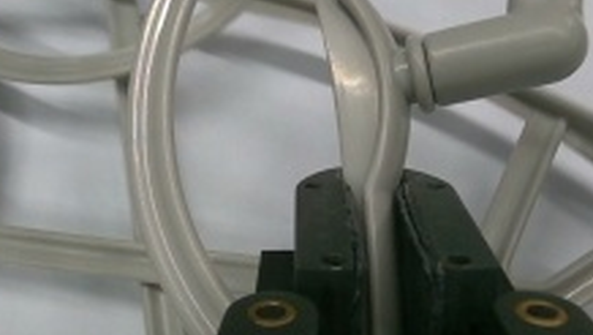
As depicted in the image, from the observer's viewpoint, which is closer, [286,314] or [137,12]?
[286,314]

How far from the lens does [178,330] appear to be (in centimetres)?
16.1

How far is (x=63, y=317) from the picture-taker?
17.5cm

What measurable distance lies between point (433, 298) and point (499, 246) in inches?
3.39

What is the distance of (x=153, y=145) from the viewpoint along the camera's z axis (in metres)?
0.094

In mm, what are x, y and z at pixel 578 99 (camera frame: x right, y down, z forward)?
(91, -22, 188)

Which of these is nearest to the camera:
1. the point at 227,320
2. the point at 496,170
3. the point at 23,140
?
the point at 227,320

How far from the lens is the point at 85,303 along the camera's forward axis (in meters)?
0.176

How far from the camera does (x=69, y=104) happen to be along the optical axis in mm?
206

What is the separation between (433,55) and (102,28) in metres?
0.170

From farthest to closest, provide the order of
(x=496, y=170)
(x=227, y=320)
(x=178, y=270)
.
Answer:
(x=496, y=170) → (x=178, y=270) → (x=227, y=320)

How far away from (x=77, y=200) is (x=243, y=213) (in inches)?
2.13

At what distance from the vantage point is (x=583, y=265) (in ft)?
0.486

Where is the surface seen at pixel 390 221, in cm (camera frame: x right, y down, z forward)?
(1.4, 0.8, 8.7)

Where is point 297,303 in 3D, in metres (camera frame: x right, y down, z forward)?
(0.000, 0.016, 0.071)

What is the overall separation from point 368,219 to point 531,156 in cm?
8.9

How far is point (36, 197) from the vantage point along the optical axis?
192 millimetres

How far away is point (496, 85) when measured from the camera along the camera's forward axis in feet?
0.255

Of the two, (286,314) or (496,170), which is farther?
(496,170)

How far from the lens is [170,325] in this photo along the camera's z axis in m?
0.160

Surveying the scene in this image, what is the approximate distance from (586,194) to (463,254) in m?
0.120

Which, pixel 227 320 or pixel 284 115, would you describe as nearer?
pixel 227 320

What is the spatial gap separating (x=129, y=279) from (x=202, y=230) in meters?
0.028
